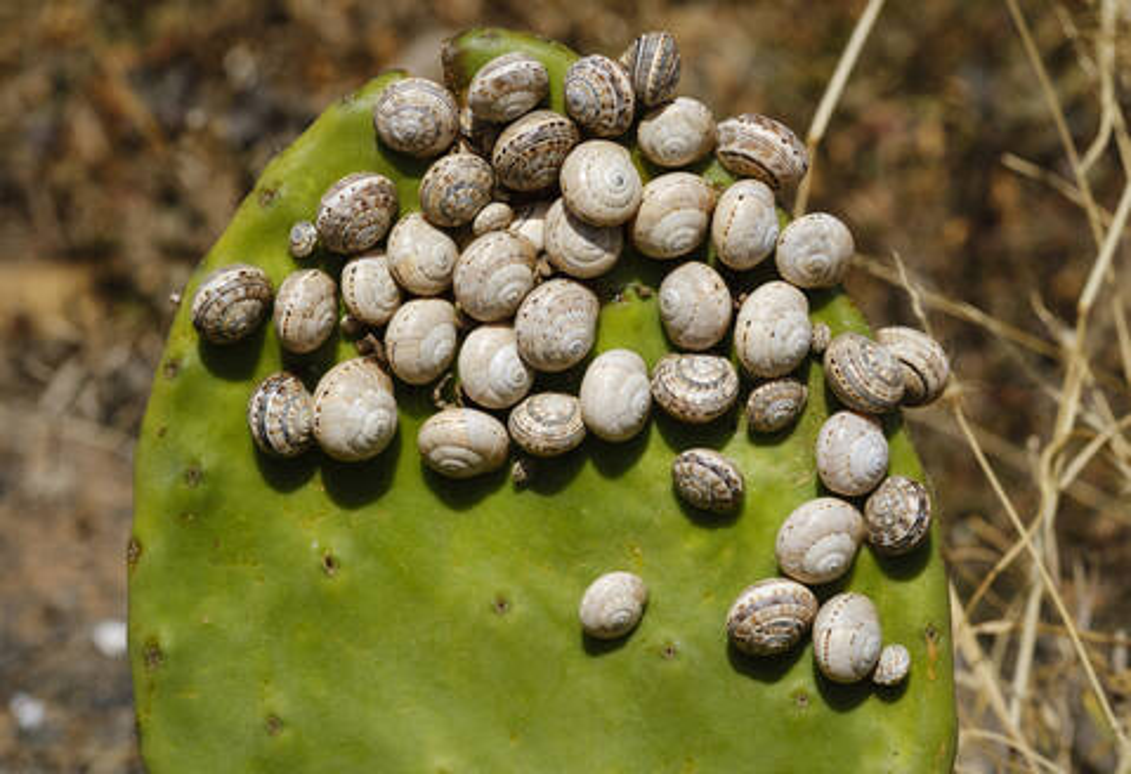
Before I do anything, I need to know how wide the snail shell @ column 355, row 411 is. Report lengths in cm. Number only.

1.5

Before I do anything, I need to know how wide the striped snail shell @ column 770, row 617 is. Report lengths in cm. Number only.

1.7

Before I do anything, I need to know how wide the brown and white shell @ column 695, row 307 is. Report lengths in cm. Number only.

1.3

Depth estimate for the brown and white shell @ column 695, row 307, please. Report lengths in cm. Number only.

31.7

How far does the camera sit from the snail shell @ column 355, row 411? Report lengths in cm. Number only.

32.4

The striped snail shell @ column 770, row 617 — depth? Report lengths in cm. Number only.

31.8

